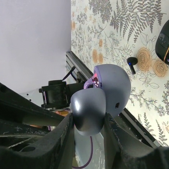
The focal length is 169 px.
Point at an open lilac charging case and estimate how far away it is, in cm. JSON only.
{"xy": [88, 110], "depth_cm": 11.8}
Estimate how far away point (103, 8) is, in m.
0.385
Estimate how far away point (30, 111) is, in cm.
17.6
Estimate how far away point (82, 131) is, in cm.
12.9
